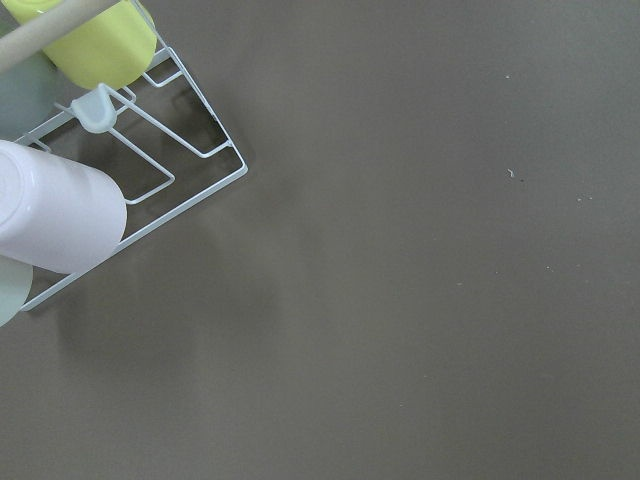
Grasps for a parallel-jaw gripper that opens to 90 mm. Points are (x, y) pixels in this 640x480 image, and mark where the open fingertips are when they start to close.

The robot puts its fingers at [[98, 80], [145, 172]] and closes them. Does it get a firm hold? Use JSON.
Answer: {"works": true}

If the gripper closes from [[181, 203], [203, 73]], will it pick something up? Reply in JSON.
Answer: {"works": false, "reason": "misses"}

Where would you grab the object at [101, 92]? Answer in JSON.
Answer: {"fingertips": [[92, 154], [152, 99]]}

